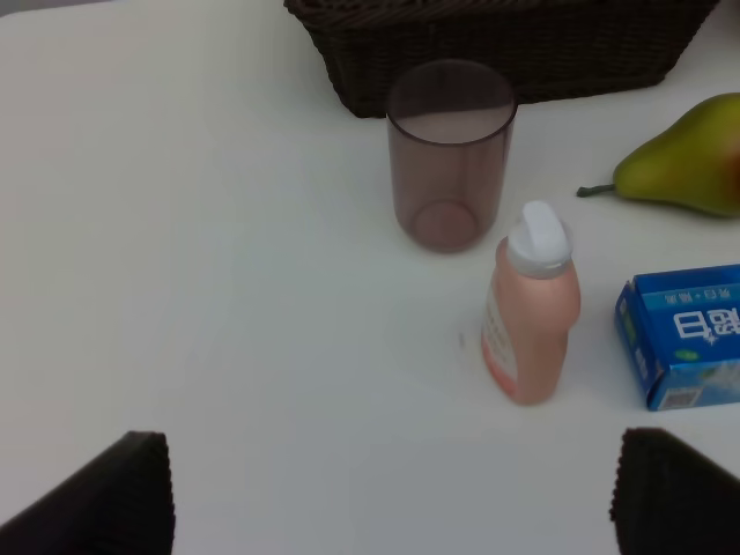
| more distant: the surface at <405, 353> or the pink bottle seen at <531, 305> | The surface at <405, 353>. |
| the surface at <251, 207> depth from viewpoint | 38 cm. |
| sensor-to-surface at <657, 35> distance | 39 cm. |
| d(the pink bottle seen at <531, 305>, the surface at <405, 353>) | 9 cm. |
| the surface at <703, 57> distance to camera | 44 cm. |
